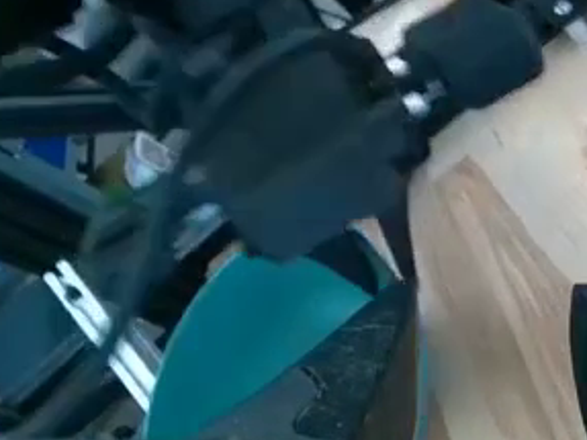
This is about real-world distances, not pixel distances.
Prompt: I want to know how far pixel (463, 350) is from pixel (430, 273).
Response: about 49 mm

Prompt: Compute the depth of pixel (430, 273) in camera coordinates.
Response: about 333 mm

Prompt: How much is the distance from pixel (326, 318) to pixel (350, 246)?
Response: about 84 mm

